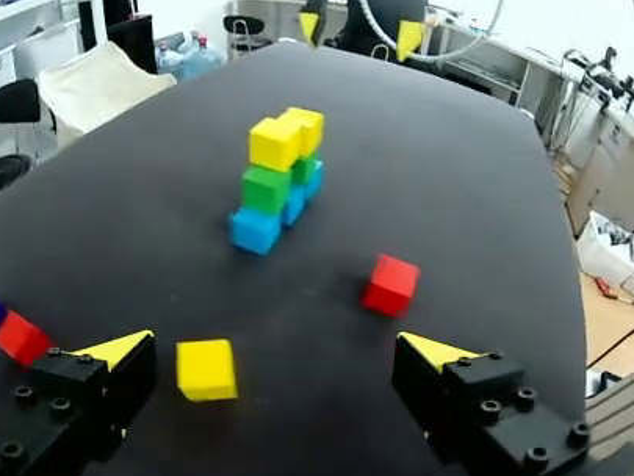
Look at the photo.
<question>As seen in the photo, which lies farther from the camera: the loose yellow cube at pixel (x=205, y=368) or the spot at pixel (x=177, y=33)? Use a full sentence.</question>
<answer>Of the pair the loose yellow cube at pixel (x=205, y=368) and the spot at pixel (x=177, y=33), the one farther out is the spot at pixel (x=177, y=33).</answer>
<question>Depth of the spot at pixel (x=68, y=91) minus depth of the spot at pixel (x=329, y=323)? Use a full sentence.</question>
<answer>From the viewpoint, the spot at pixel (x=68, y=91) is farther than the spot at pixel (x=329, y=323) by approximately 30.4 in.</answer>
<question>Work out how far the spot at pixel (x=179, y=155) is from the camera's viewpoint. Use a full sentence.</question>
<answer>The spot at pixel (x=179, y=155) sits 14.2 in from the camera.</answer>
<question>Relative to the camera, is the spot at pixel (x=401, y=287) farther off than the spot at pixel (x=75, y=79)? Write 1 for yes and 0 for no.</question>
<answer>0</answer>
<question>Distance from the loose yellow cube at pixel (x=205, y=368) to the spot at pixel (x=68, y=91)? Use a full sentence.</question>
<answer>Going straight from the spot at pixel (x=68, y=91) to the loose yellow cube at pixel (x=205, y=368) covers 58.1 in.</answer>
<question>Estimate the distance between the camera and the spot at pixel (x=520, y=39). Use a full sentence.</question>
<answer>From the lens, the spot at pixel (x=520, y=39) is about 78.8 in away.</answer>
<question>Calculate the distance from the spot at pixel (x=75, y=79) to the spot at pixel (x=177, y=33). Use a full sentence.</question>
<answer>The distance separating the spot at pixel (x=75, y=79) and the spot at pixel (x=177, y=33) is roughly 52.6 in.</answer>
